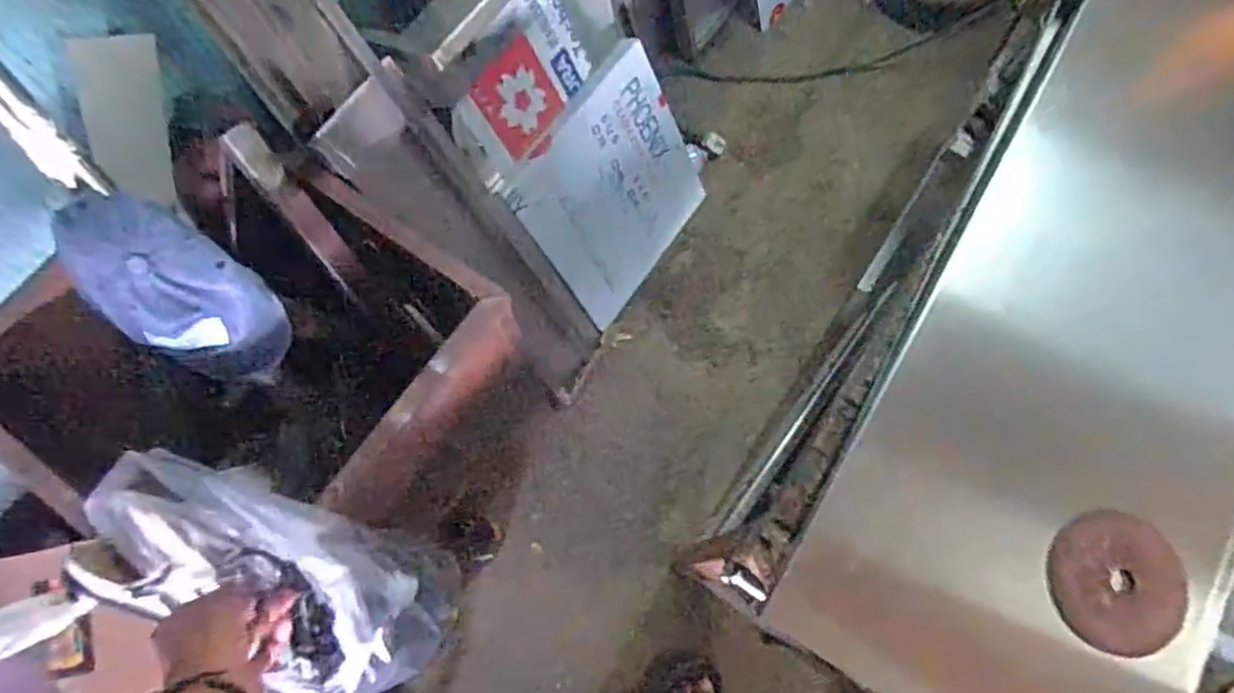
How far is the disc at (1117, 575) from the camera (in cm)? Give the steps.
Edges: (1117, 510), (1117, 657)
True size: about 9.6 cm
Size in pixels = 657 - 510 = 147 px
Focal length: about 720 px
Distance from the camera = focal length * true size / size in pixels = 720 * 9.6 / 147 = 47.0 cm
